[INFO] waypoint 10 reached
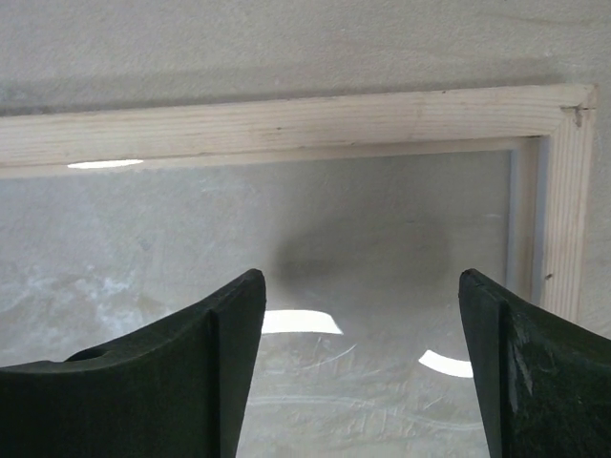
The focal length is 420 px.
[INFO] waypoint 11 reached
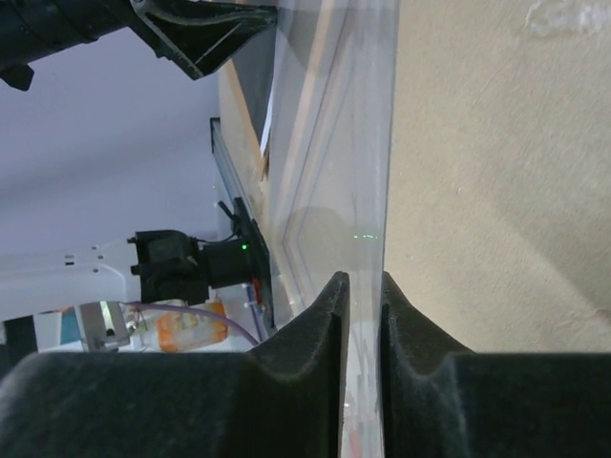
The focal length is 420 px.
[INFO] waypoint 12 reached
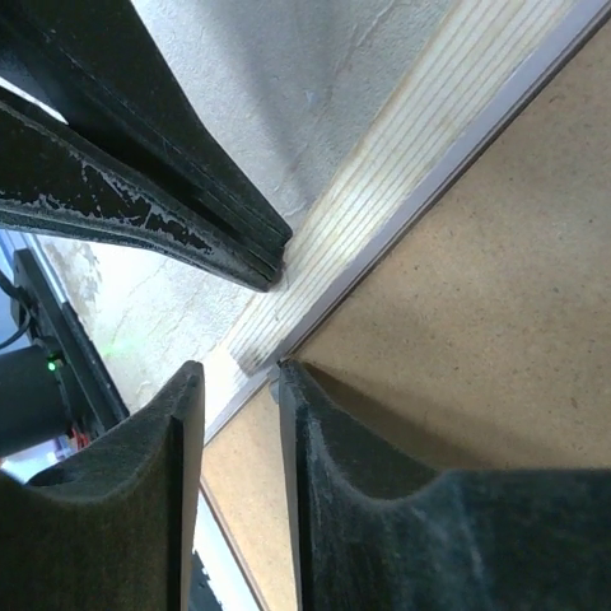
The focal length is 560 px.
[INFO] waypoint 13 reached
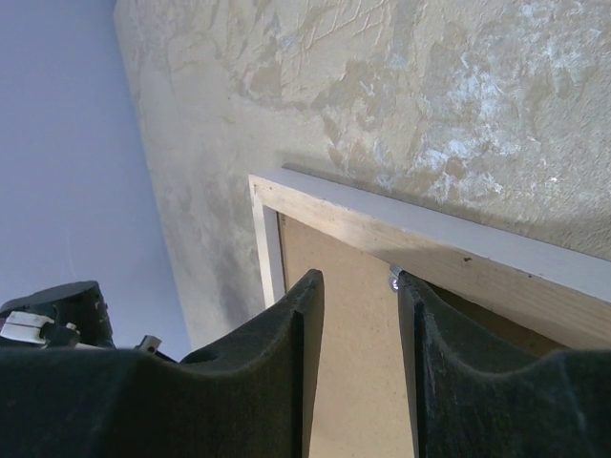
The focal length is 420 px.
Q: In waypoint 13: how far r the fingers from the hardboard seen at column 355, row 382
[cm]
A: 7.8 centimetres
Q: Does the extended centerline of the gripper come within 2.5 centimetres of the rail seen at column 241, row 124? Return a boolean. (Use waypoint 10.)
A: false
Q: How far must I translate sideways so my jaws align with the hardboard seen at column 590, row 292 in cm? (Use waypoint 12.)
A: right: 5.3 centimetres
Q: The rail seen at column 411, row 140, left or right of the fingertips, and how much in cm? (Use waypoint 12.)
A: right: 2.8 centimetres
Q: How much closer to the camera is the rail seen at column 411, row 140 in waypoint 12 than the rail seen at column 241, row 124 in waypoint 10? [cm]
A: 5.4 centimetres
